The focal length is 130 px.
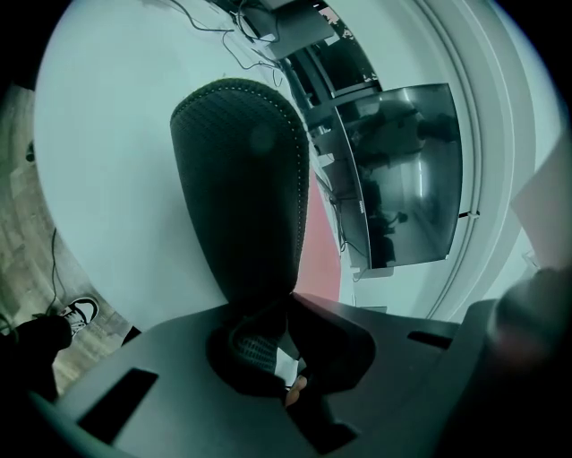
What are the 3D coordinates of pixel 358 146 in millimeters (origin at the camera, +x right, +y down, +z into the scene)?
(201, -228, 318)

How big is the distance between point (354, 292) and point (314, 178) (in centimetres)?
90.9

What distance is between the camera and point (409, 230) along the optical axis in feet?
1.260

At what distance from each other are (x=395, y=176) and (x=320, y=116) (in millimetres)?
554

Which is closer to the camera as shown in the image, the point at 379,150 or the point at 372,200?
the point at 379,150

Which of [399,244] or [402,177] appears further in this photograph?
[399,244]

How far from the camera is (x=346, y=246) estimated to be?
0.658 m

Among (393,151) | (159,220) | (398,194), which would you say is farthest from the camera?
(398,194)

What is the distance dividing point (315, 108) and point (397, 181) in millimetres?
603

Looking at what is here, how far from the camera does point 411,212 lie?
1.154 ft

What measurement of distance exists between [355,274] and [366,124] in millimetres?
756

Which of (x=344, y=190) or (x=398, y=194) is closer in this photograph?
(x=398, y=194)

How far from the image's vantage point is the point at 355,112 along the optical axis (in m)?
0.269

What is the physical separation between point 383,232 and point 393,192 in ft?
0.496

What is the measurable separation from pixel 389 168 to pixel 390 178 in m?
0.032

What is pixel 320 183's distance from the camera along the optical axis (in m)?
0.399

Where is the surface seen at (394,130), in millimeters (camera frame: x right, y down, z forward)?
(285, -258, 254)

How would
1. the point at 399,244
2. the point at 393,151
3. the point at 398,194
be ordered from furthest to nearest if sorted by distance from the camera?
1. the point at 399,244
2. the point at 398,194
3. the point at 393,151

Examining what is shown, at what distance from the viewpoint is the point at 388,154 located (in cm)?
29.6

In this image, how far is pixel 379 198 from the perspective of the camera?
0.374 meters

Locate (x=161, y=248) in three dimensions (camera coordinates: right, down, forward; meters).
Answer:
(-0.075, 0.012, 0.065)

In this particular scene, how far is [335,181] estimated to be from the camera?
503 mm

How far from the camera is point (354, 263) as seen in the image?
71.3cm
